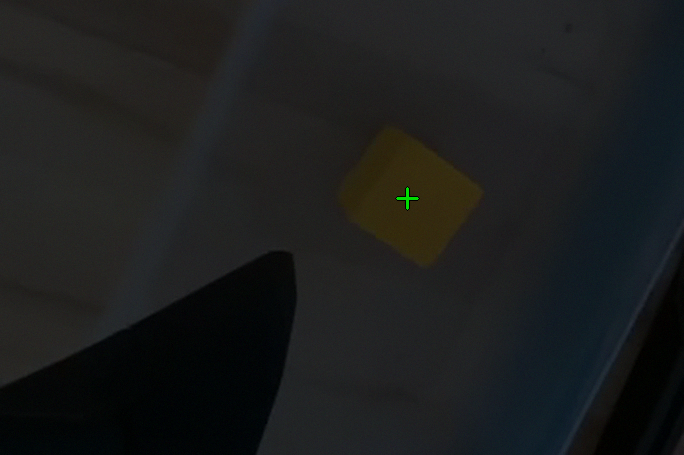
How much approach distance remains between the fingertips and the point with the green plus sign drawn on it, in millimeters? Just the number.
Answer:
73
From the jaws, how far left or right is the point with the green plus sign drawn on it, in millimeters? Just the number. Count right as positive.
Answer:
-17
